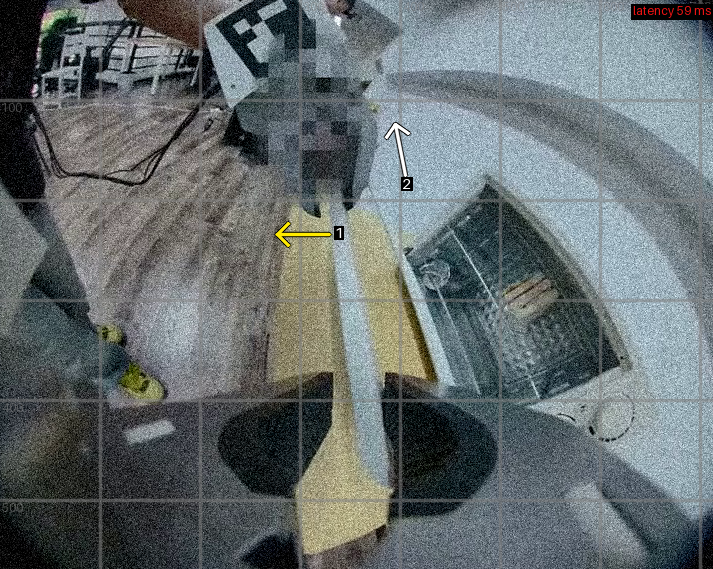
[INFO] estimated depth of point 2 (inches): 54
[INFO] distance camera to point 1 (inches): 49
